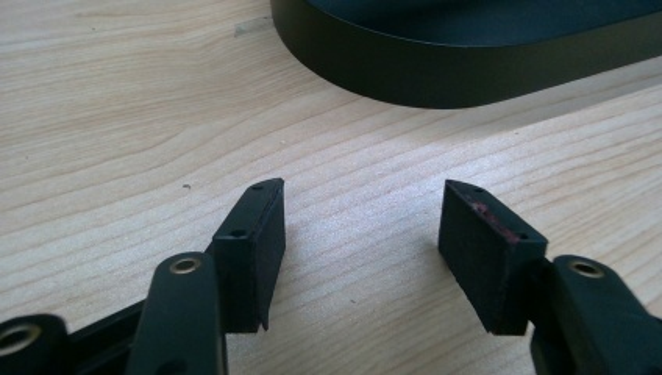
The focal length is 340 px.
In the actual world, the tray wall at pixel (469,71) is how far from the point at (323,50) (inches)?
2.2 inches
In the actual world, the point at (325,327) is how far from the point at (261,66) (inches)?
4.4 inches
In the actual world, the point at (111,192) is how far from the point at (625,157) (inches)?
7.4 inches
